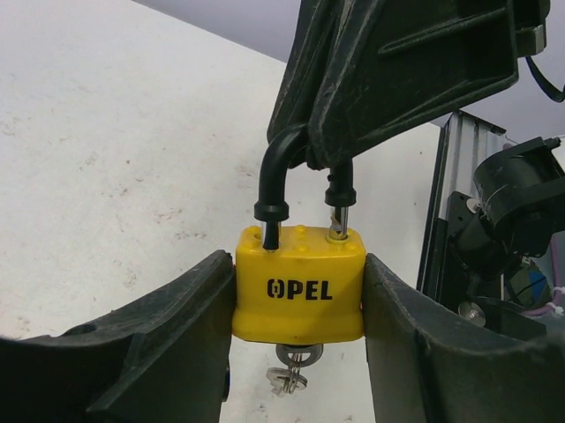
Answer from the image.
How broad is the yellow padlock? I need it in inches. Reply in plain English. Roughly 1.6 inches.
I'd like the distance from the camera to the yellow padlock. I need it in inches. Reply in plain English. The depth is 4.9 inches.
